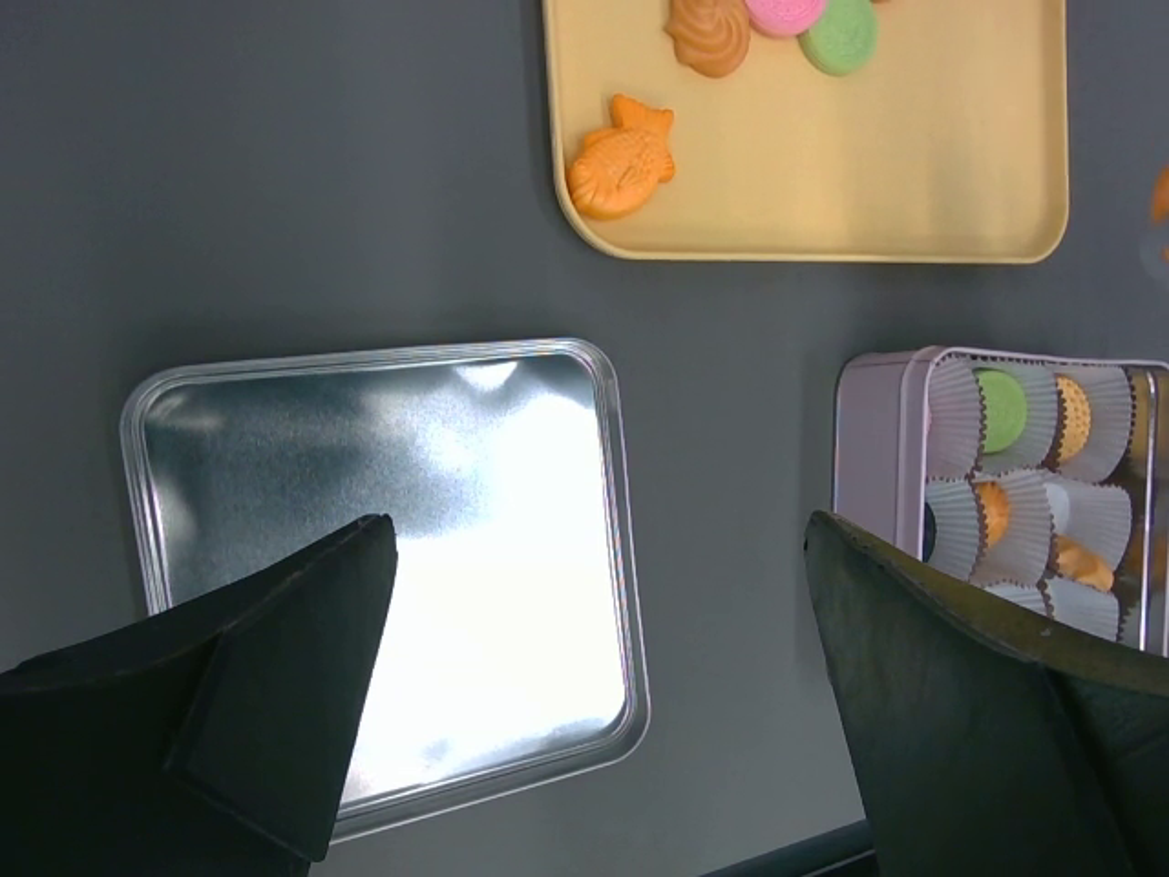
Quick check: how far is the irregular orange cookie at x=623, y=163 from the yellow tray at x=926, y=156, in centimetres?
Somewhere around 19 cm.

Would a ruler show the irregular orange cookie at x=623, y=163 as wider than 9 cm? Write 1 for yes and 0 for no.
0

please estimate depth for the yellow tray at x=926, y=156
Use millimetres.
Approximately 376 mm.

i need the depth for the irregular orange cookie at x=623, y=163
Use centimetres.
About 29 cm from the camera.

